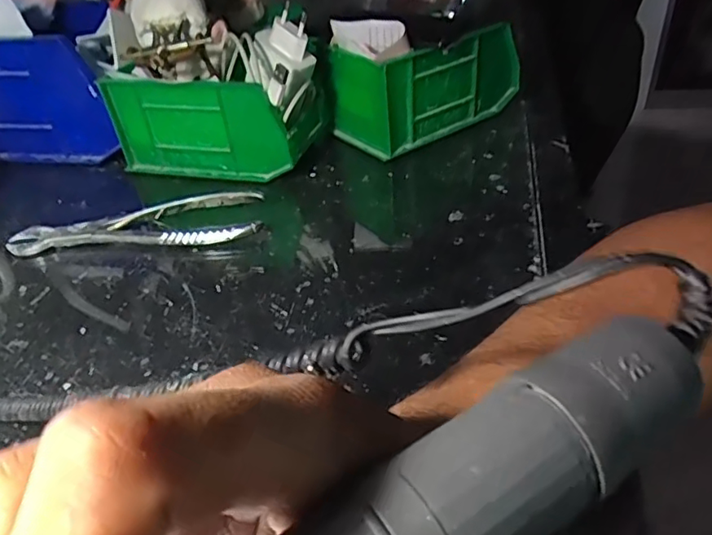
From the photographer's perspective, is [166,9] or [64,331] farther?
[166,9]

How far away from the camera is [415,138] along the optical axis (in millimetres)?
522

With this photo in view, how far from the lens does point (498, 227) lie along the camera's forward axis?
0.42m

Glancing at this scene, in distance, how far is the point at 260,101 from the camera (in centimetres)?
45.3

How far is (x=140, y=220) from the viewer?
0.45 meters

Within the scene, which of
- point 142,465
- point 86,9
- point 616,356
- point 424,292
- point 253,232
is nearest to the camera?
point 142,465

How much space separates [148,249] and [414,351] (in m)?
0.22

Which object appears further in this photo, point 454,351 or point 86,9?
point 86,9

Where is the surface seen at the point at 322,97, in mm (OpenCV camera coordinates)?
(-31, -156, 535)

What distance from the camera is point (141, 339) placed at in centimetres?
35.9

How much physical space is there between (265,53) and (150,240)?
0.597 feet

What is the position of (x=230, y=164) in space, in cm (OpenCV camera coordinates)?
(-10.8, -8.9, 50.3)

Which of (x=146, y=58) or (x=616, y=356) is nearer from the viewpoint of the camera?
(x=616, y=356)

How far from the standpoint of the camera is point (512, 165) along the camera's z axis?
0.49 meters

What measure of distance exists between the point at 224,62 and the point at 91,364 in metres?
0.29

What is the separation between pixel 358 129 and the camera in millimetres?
521

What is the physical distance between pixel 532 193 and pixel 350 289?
0.567ft

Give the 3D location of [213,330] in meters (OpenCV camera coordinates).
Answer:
(-0.088, 0.039, 0.359)

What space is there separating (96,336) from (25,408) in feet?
0.29

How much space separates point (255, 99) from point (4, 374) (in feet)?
0.84

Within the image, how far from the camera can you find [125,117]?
1.651ft

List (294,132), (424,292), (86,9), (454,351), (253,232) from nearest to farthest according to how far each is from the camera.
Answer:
(454,351)
(424,292)
(253,232)
(294,132)
(86,9)

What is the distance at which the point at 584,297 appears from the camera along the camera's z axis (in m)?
0.25
